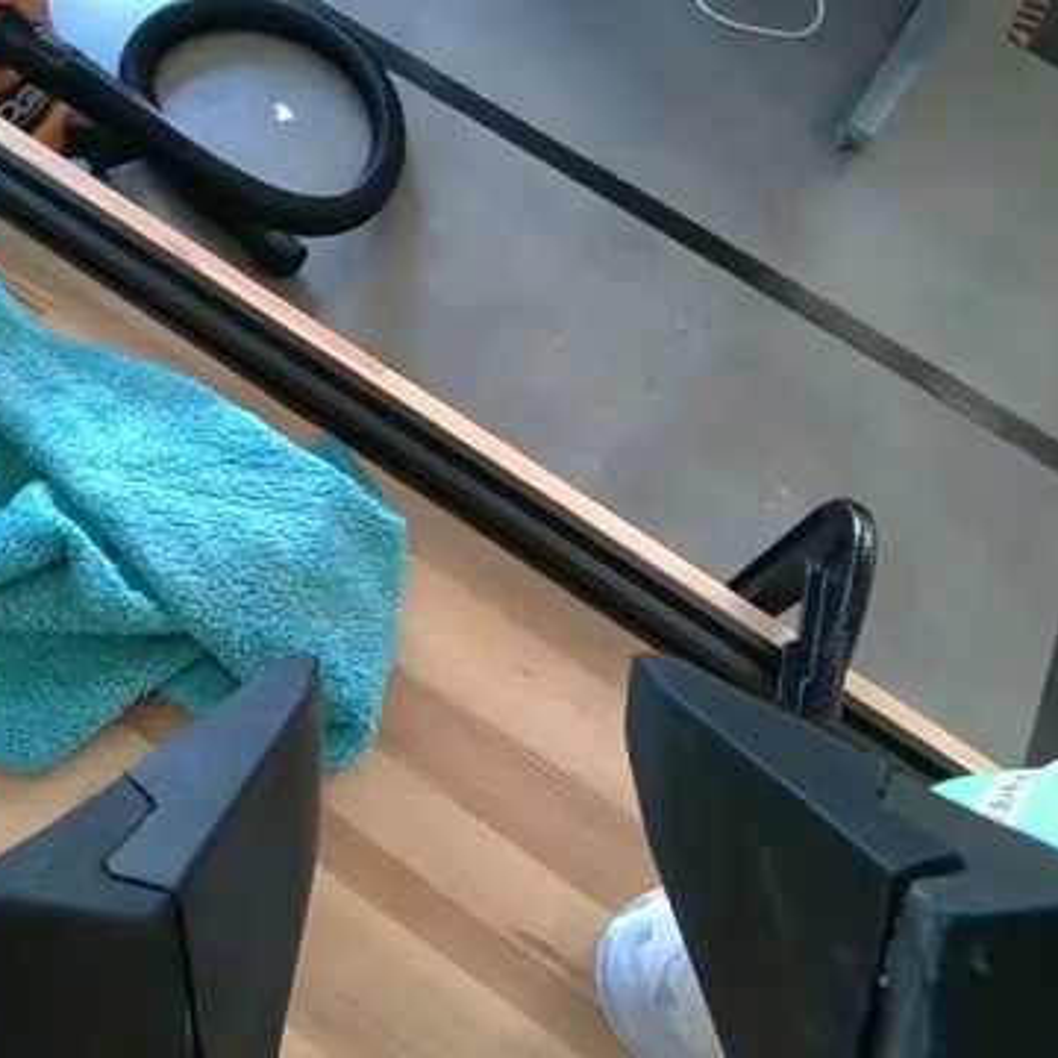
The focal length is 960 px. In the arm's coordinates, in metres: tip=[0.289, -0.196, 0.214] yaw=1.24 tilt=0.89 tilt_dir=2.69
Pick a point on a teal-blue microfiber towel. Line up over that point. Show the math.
Teal-blue microfiber towel: at (104, 545)
Going straight down, the gripper lands at: (321, 937)
Offset right in the image ≈ -0.082 m
Offset up in the image ≈ 0.119 m
Image right, in the arm's axes = (cos(yaw), sin(yaw)) = (cos(1.24), sin(1.24)) = (0.325, 0.946)
Image up, in the arm's axes = (-sin(yaw), cos(yaw)) = (-0.946, 0.325)
Move = offset right · image right + offset up · image up = -0.082 · (0.325, 0.946) + 0.119 · (-0.946, 0.325) = (-0.139, -0.039) m
Goal = tip + move = (0.289, -0.196) + (-0.139, -0.039) = (0.150, -0.235) m
Distance to move = √((-0.139)² + (-0.039)²) = 0.144 m
Lined up already (within 0.02 m)? 0.144 ≥ 0.02, so no
